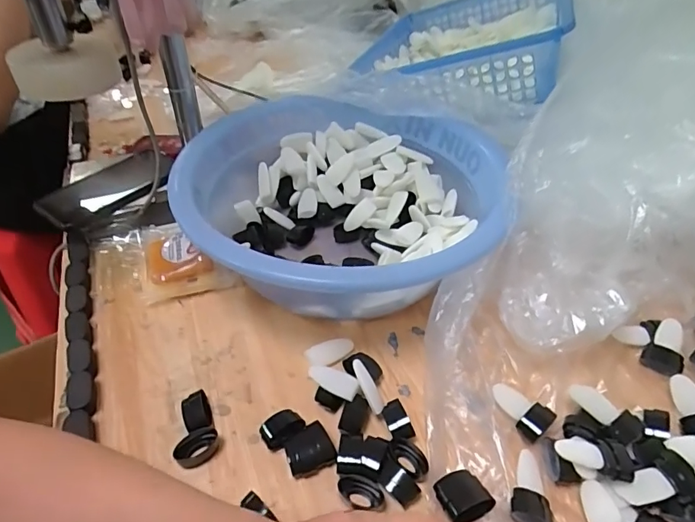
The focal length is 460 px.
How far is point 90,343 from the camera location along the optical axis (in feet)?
1.429

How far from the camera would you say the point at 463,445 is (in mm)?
364

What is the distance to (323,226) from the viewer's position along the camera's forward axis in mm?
575

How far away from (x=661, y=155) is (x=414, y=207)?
287mm

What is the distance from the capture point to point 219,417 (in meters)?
0.390

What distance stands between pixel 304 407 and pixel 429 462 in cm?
11.0

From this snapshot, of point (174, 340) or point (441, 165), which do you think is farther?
point (441, 165)

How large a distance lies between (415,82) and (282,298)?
13.62 inches

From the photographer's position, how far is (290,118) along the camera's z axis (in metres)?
0.635

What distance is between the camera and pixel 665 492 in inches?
12.70

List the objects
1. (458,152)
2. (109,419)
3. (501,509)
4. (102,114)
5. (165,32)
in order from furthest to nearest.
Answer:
(102,114), (458,152), (165,32), (109,419), (501,509)

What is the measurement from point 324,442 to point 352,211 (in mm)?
285

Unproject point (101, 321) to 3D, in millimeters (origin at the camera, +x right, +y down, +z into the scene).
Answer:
(-250, 61, 471)

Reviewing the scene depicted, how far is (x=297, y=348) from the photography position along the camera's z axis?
437 millimetres

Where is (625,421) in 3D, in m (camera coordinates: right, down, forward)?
(0.215, 0.124, 0.358)

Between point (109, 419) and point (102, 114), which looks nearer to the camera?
point (109, 419)

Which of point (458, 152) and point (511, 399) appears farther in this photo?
point (458, 152)

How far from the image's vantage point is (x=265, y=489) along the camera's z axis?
34.1 cm

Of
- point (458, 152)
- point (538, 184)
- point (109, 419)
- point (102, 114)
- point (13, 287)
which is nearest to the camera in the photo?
point (109, 419)

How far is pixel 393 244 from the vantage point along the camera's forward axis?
1.689ft

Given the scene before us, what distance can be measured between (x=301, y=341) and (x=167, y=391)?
12.7cm

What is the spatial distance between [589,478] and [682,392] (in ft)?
0.453

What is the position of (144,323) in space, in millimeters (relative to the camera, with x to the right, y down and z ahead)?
(-202, 62, 460)
